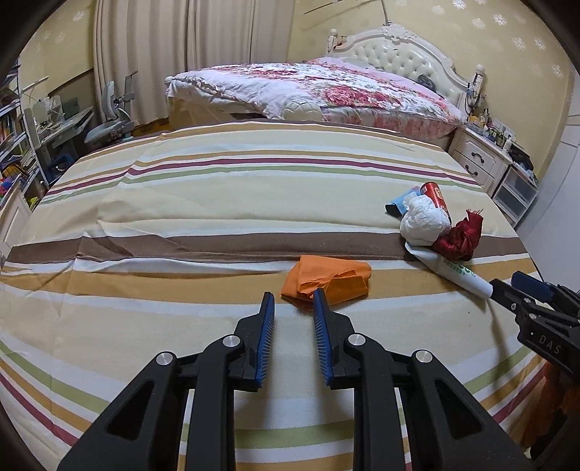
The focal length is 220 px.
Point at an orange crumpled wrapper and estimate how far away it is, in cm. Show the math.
Location: (328, 278)
Endpoints: (287, 275), (369, 286)
Size in pixels = √((369 - 287)² + (286 - 275)²) = 83 px
Actual size ≈ 5.3 cm
Distance from the camera = focal length · actual size / size in pixels = 220 · 5.3 / 83 = 14.0 cm
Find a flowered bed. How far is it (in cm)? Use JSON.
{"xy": [319, 91], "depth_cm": 52.0}
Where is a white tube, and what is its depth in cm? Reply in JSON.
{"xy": [458, 270], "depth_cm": 14.3}
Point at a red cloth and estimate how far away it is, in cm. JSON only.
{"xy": [458, 239], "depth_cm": 14.1}
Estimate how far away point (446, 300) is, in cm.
13.9
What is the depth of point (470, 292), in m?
0.144
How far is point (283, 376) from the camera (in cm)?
10.5
